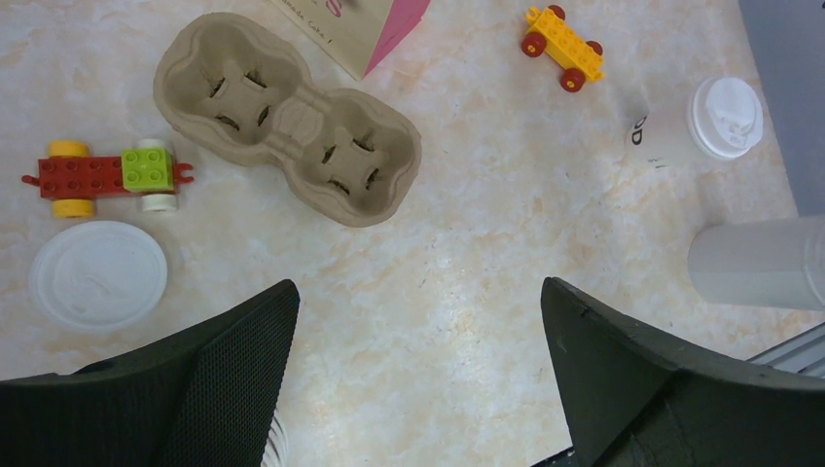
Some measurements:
Which is nearer the right edge of the frame, the carrier at x=287, y=117 or the loose lid at x=97, y=274?
Answer: The carrier
Is the loose lid at x=97, y=274 the wrong answer to 'which is more to the right in this image, the loose lid at x=97, y=274 or the carrier at x=287, y=117?'
Answer: Yes
With y measured upward from the image's bottom edge, which of the loose lid at x=97, y=274 or the carrier at x=287, y=117 comes first when sorting by y ascending?
Answer: The loose lid
Treated as a south-up map, would the loose lid at x=97, y=274 lie to the south of the carrier at x=287, y=117?
Answer: No
Sorting the image centre and the red toy car at x=102, y=175 by x descending, which comes first, the object or the centre?
Answer: The centre
